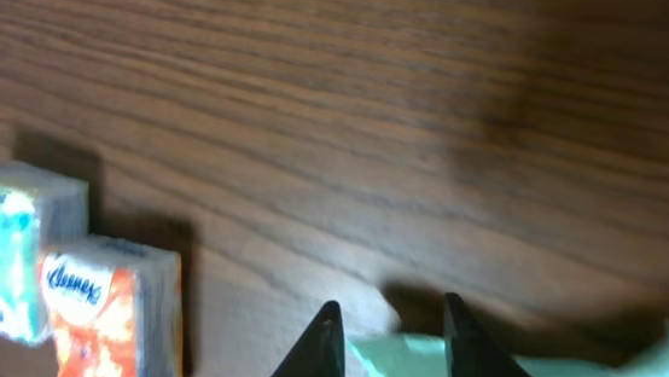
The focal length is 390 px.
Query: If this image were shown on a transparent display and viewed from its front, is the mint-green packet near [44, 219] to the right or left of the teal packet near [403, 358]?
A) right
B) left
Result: B
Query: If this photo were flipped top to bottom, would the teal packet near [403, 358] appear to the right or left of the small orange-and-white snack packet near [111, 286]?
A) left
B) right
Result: B
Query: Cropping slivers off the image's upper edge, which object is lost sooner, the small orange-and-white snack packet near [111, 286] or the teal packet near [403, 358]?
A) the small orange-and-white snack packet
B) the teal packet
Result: A
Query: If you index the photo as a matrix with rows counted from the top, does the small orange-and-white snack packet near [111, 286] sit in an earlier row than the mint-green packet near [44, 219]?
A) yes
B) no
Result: B
